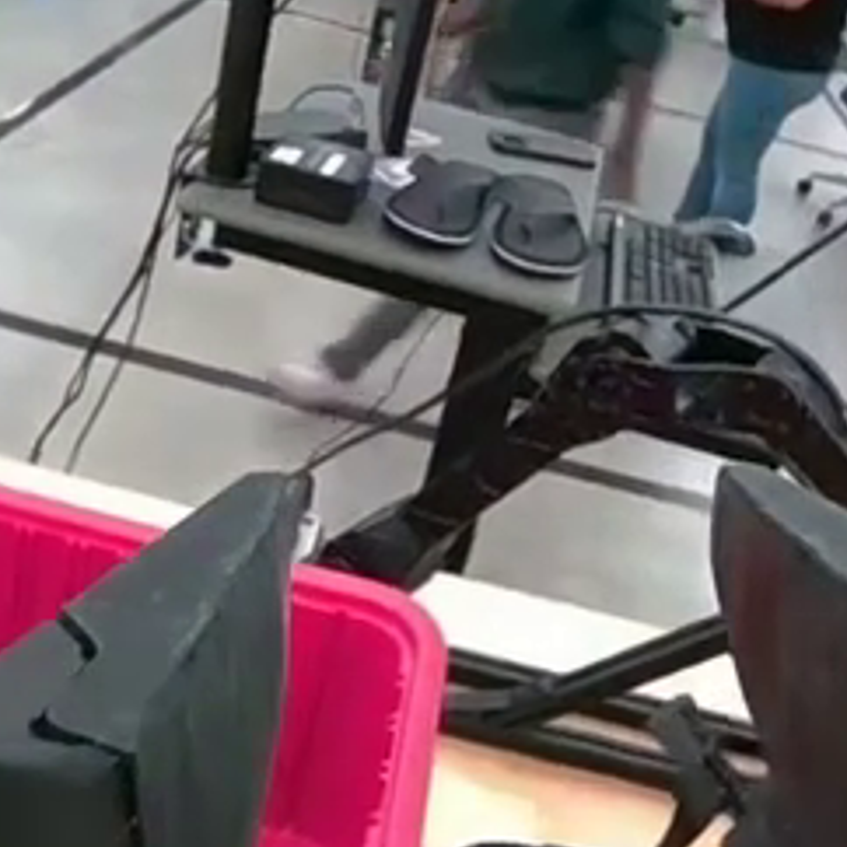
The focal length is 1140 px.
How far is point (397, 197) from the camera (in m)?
1.312
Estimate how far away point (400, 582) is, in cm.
79.0
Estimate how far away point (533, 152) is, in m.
1.614
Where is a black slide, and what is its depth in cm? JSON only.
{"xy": [537, 229], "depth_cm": 130.8}
